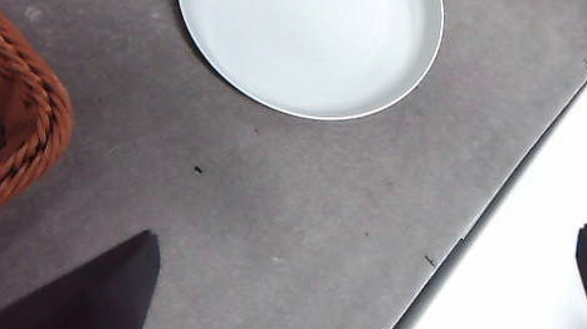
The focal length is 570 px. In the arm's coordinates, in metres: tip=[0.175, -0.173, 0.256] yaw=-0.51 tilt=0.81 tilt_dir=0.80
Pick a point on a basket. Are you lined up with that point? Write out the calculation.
Basket: at (3, 113)
Spot straight below the gripper: (267, 319)
Error right in the picture ≈ -0.149 m
Error up in the picture ≈ 0.099 m
Picture right, in the arm's axes = (cos(yaw), sin(yaw)) = (cos(-0.51), sin(-0.51)) = (0.873, -0.488)
Picture up, in the arm's axes = (-sin(yaw), cos(yaw)) = (0.488, 0.873)
Move = error right × picture right + error up × picture up = -0.149 × (0.873, -0.488) + 0.099 × (0.488, 0.873) = (-0.082, 0.159) m
Target = tip + move = (0.175, -0.173) + (-0.082, 0.159) = (0.093, -0.014) m
Distance to move = √((-0.082)² + 0.159²) = 0.179 m
Lined up (within 0.02 m)? 0.179 ≥ 0.02, so no
